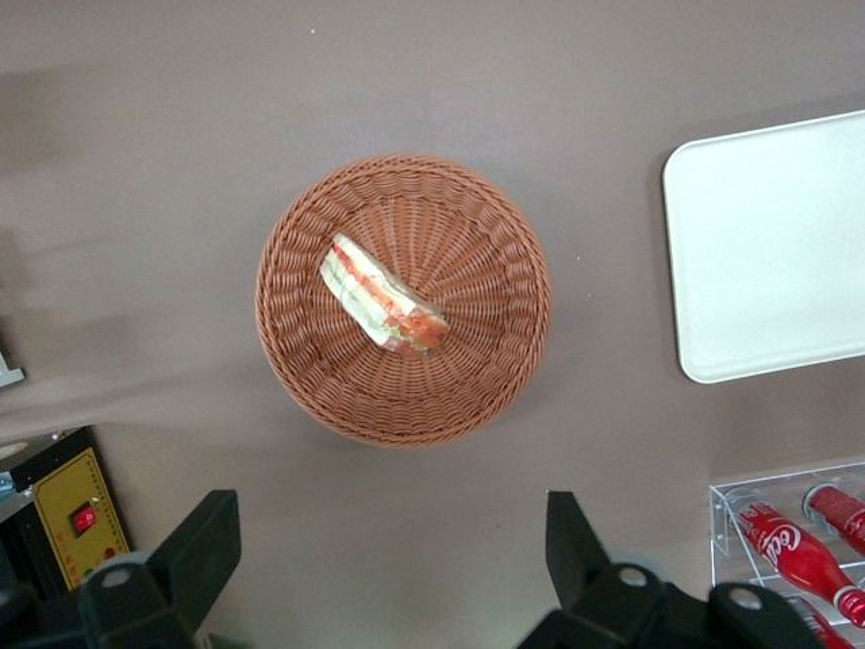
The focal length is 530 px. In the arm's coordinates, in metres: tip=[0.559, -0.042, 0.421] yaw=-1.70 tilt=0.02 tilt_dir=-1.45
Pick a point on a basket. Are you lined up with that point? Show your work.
Basket: pixel (466, 365)
Going straight down, the gripper lands at: (414, 334)
Offset right in the picture ≈ 0.055 m
Offset up in the picture ≈ -0.051 m
Picture right, in the arm's axes = (cos(yaw), sin(yaw)) = (cos(-1.70), sin(-1.70)) = (-0.129, -0.992)
Picture up, in the arm's axes = (-sin(yaw), cos(yaw)) = (0.992, -0.129)
Move = offset right * picture right + offset up * picture up = 0.055 * (-0.129, -0.992) + (-0.051) * (0.992, -0.129) = (-0.058, -0.048) m
New position = tip + move = (0.559, -0.042) + (-0.058, -0.048) = (0.501, -0.090) m
Distance to move = sqrt((-0.058)^2 + (-0.048)^2) = 0.075 m
Lined up (within 0.02 m)? 0.075 >= 0.02, so no
